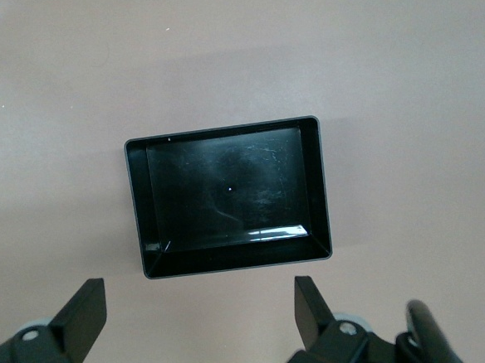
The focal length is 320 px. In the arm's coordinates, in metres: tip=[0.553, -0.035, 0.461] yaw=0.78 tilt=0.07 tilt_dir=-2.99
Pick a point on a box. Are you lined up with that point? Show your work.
Box: pixel (322, 188)
Spot straight below the gripper: (227, 178)
Offset right in the picture ≈ 0.166 m
Offset up in the picture ≈ -0.010 m
Picture right, in the arm's axes = (cos(yaw), sin(yaw)) = (cos(0.78), sin(0.78)) = (0.711, 0.703)
Picture up, in the arm's axes = (-sin(yaw), cos(yaw)) = (-0.703, 0.711)
Move = offset right * picture right + offset up * picture up = 0.166 * (0.711, 0.703) + (-0.010) * (-0.703, 0.711) = (0.125, 0.110) m
Goal = tip + move = (0.553, -0.035) + (0.125, 0.110) = (0.678, 0.075) m
Length of the move = sqrt(0.125^2 + 0.110^2) = 0.167 m
Lined up (within 0.02 m)? 0.167 >= 0.02, so no
